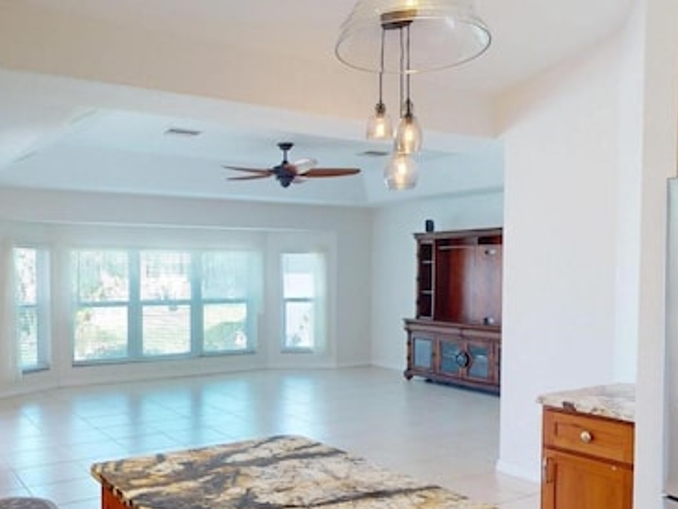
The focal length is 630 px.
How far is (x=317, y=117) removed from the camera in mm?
3946

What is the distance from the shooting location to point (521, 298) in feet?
15.4

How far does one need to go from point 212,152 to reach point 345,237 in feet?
10.8

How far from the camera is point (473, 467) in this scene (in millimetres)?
4889

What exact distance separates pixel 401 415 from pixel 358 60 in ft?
17.4

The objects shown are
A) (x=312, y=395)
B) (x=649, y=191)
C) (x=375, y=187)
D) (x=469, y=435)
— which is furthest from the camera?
(x=375, y=187)

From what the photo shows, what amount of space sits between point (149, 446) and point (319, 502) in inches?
157

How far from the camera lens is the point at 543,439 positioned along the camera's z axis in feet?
10.0

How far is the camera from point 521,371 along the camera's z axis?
4.65 m

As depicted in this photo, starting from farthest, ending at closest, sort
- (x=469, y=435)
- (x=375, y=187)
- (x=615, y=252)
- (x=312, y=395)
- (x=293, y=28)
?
(x=375, y=187), (x=312, y=395), (x=469, y=435), (x=615, y=252), (x=293, y=28)

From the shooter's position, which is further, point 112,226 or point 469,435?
point 112,226

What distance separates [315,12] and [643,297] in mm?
2076

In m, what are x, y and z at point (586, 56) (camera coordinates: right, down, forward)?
(1.51, -1.22, 4.27)

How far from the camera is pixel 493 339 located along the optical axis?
7.76 m

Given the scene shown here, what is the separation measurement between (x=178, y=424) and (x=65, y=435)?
1.09m

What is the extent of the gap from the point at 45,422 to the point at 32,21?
4181mm

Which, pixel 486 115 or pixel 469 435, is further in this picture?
pixel 469 435

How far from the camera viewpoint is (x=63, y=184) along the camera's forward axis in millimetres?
6818

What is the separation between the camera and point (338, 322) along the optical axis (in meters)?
9.86

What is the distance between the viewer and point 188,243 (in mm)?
8932

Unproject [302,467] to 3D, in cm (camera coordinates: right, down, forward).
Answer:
(-11, 64, 184)

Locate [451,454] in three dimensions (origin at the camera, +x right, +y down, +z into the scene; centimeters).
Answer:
(90, 165, 525)

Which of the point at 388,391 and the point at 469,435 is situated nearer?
the point at 469,435
